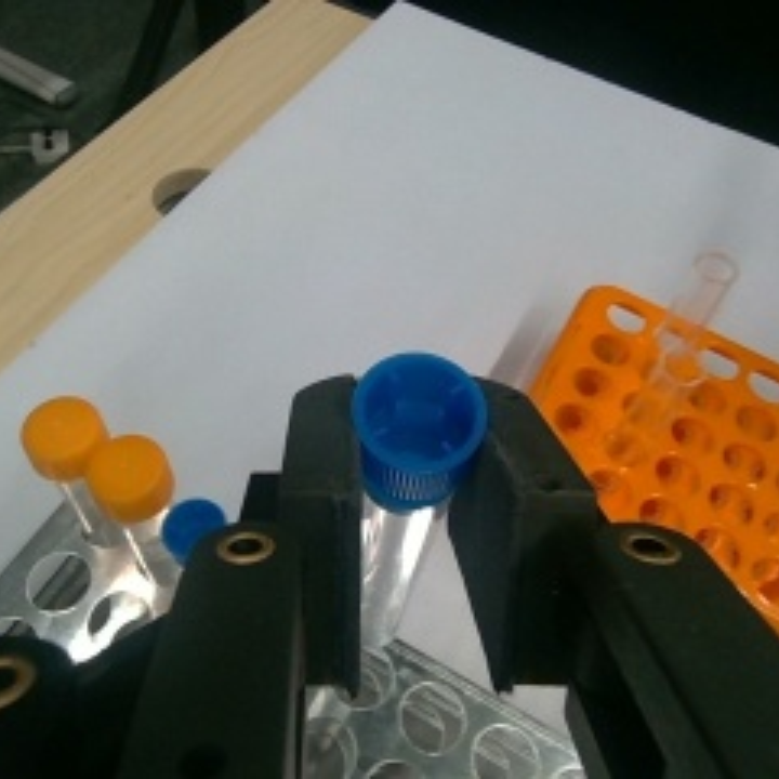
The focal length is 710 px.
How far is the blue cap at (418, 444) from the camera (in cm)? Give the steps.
Real size: about 2.0 cm
Edge pixels: (418, 355), (418, 504)
Apparent size = 504 - 355 = 149 px
Distance = focal length * real size / apparent size = 710 * 2.0 / 149 = 9.5 cm
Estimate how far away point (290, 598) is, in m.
0.063
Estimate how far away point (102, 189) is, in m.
0.440
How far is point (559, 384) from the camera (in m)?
0.299
